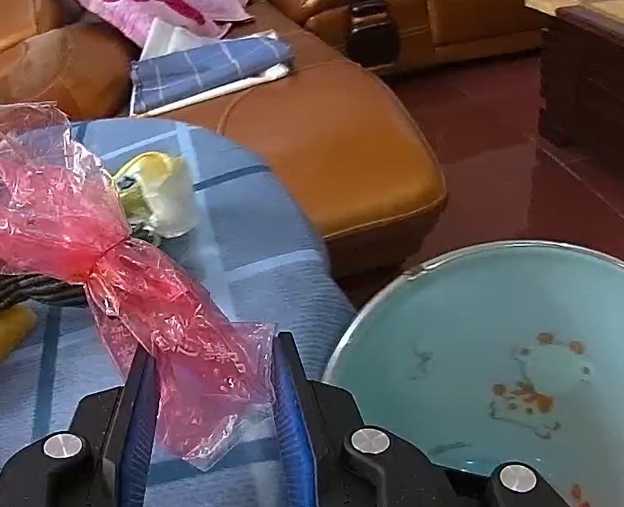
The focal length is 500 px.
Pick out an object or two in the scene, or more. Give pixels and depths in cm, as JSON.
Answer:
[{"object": "light blue basin", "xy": [539, 408], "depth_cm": 34.2}, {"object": "crumpled red cellophane wrapper", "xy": [70, 230], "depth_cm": 11.6}]

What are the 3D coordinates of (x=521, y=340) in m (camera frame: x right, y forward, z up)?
(0.144, 0.315, -0.059)

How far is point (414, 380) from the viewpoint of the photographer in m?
0.310

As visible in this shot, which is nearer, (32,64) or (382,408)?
(382,408)

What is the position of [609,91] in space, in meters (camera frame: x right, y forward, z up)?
(0.801, 1.089, 0.393)

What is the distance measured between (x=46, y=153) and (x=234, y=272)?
0.157 metres

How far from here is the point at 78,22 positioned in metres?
1.214

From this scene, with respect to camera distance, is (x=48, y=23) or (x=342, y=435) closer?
(x=342, y=435)

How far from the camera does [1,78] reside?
0.980 metres

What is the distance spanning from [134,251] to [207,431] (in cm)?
5.1

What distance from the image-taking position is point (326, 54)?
1.163 m

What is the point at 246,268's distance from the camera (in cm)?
27.2

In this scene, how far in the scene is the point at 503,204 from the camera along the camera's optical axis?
1.270 metres

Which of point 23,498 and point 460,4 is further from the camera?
point 460,4

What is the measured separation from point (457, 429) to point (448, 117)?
1.453 meters

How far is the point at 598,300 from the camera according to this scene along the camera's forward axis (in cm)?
26.7

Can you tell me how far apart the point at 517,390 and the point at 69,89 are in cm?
110.5

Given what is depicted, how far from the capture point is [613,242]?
3.575ft
